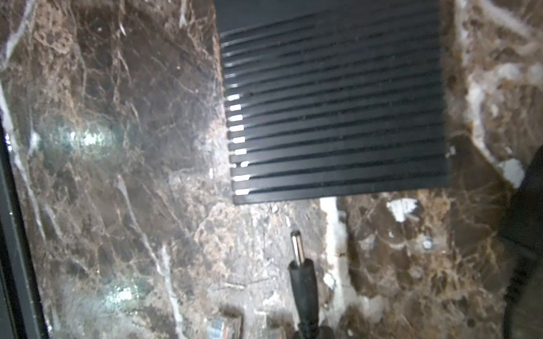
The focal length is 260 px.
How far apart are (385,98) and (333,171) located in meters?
0.025

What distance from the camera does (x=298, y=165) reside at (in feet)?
0.266

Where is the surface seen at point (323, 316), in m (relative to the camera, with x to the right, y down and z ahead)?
(0.022, 0.058, 0.104)

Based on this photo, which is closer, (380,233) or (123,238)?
(380,233)

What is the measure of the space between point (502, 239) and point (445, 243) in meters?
0.018

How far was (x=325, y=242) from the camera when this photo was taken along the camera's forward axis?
103 millimetres

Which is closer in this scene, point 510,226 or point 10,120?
point 510,226

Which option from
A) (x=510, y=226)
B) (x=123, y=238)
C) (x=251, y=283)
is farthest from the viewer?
(x=123, y=238)

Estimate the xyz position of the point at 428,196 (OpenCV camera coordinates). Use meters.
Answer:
(0.059, 0.009, 0.090)

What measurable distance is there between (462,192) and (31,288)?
0.705 feet

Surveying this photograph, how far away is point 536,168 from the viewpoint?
74 mm

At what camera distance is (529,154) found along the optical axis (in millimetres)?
79

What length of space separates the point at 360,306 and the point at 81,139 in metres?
0.149

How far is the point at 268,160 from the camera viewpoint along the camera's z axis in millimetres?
85

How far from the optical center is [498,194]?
82mm

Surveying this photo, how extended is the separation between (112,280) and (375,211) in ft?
0.432

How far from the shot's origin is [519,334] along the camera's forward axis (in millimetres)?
79

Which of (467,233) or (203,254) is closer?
(467,233)

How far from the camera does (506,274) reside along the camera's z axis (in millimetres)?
80

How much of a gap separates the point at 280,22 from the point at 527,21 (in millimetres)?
83

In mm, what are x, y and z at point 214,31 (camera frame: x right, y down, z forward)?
(-22, -53, 120)

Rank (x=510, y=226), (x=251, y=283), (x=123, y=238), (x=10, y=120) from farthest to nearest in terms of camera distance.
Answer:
(x=10, y=120), (x=123, y=238), (x=251, y=283), (x=510, y=226)

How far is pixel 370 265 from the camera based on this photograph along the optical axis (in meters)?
0.097
